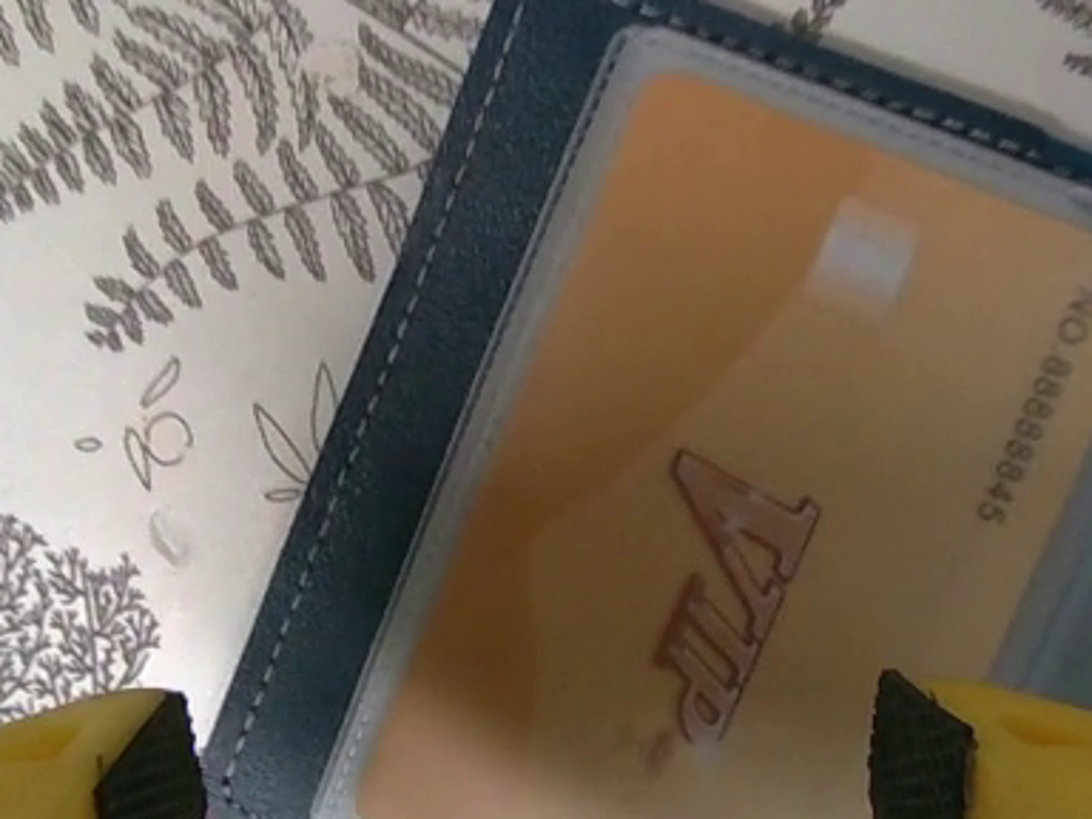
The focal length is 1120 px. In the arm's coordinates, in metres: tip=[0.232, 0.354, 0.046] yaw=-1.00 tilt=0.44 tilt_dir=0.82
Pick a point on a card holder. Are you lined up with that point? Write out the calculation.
Card holder: at (427, 342)
Spot straight below the gripper: (559, 651)
Gap right in the image ≈ -0.014 m
Gap up in the image ≈ 0.032 m
Image right, in the arm's axes = (cos(yaw), sin(yaw)) = (cos(-1.00), sin(-1.00)) = (0.540, -0.841)
Image up, in the arm's axes = (-sin(yaw), cos(yaw)) = (0.841, 0.540)
Move = gap right * image right + gap up * image up = -0.014 * (0.540, -0.841) + 0.032 * (0.841, 0.540) = (0.019, 0.029) m
Goal = tip + move = (0.232, 0.354) + (0.019, 0.029) = (0.251, 0.383) m
Distance to move = sqrt(0.019^2 + 0.029^2) = 0.035 m
Lined up (within 0.02 m)? 0.035 >= 0.02, so no
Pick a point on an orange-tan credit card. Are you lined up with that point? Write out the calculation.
Orange-tan credit card: at (746, 513)
Spot straight below the gripper: (559, 651)
Gap right in the image ≈ 0.019 m
Gap up in the image ≈ 0.015 m
Image right, in the arm's axes = (cos(yaw), sin(yaw)) = (cos(-1.00), sin(-1.00)) = (0.540, -0.841)
Image up, in the arm's axes = (-sin(yaw), cos(yaw)) = (0.841, 0.540)
Move = gap right * image right + gap up * image up = 0.019 * (0.540, -0.841) + 0.015 * (0.841, 0.540) = (0.023, -0.008) m
Goal = tip + move = (0.232, 0.354) + (0.023, -0.008) = (0.255, 0.346) m
Distance to move = sqrt(0.023^2 + (-0.008)^2) = 0.024 m
Lined up (within 0.02 m)? 0.024 >= 0.02, so no
